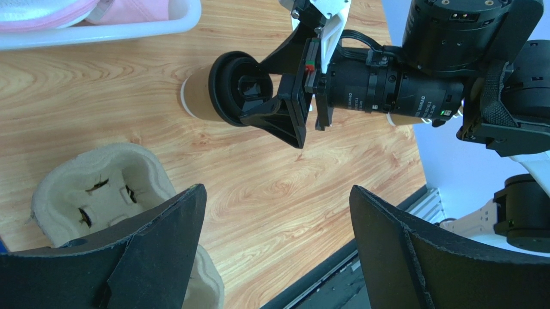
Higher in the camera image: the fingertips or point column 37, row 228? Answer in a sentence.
The fingertips are higher in the camera image.
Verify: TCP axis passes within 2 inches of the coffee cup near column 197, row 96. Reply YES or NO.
NO
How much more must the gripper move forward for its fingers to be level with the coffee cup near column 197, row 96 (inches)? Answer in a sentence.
For the fingertips to be even with the coffee cup near column 197, row 96, the arm must advance 7.9 inches.
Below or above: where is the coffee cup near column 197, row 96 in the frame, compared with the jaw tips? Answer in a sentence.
The coffee cup near column 197, row 96 appears above the jaw tips in the frame.
